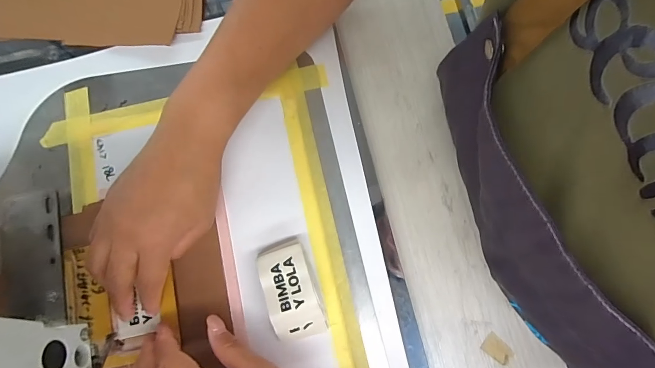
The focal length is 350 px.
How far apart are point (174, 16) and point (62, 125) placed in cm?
15.8

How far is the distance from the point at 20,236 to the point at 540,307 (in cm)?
41.8

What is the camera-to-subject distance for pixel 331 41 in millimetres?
347

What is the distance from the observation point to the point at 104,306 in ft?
0.993

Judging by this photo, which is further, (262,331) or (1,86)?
(1,86)

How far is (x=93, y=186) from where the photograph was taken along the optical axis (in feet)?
1.080

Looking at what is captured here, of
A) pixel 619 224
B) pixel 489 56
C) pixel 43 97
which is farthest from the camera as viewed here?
pixel 43 97

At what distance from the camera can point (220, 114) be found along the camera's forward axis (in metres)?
0.271

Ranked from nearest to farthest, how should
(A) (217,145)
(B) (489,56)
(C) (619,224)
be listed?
(C) (619,224) < (B) (489,56) < (A) (217,145)

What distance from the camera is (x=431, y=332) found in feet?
1.009

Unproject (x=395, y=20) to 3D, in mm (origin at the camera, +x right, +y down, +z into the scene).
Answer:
(71, -171, 364)

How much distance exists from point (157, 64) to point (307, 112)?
0.162 m

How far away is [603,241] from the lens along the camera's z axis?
0.614 ft

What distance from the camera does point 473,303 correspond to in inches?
12.30

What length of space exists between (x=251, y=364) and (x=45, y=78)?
34.9cm

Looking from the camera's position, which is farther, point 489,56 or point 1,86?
point 1,86

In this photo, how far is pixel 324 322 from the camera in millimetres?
286

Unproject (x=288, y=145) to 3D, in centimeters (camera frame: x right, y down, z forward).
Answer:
(-3.7, -3.7, 33.0)

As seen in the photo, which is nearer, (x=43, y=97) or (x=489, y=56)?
(x=489, y=56)

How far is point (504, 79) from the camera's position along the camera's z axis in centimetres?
21.5

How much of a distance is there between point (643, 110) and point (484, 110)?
0.231 ft

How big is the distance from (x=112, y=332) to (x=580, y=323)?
343 millimetres

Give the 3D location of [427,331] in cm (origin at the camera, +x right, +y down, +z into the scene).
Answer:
(8.9, 13.1, 30.8)
